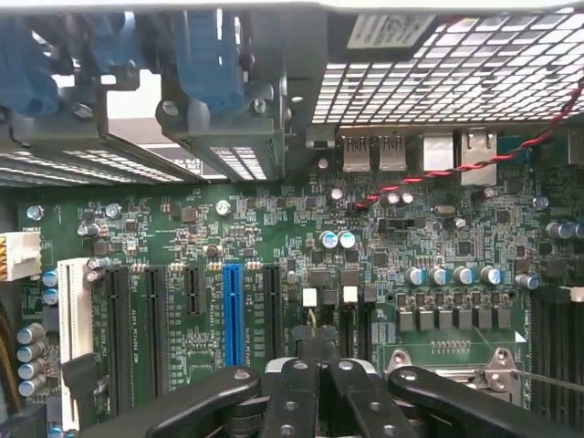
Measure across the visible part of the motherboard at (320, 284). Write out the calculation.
Real span ≈ 30.0 cm
Opposite edges: (23, 308), (570, 264)
Span in pixels = √((570 − 23)² + (308 − 264)²) = 549 px
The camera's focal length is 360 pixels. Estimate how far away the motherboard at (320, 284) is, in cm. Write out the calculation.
Distance = focal length × real span / span in pixels = 360 × 30.0 / 549 = 19.7 cm
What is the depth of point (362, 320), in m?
0.193
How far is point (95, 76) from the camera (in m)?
0.078
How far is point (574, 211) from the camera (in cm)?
19.6
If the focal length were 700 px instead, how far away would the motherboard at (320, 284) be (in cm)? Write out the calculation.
Distance = focal length × real span / span in pixels = 700 × 30.0 / 549 = 38.3 cm
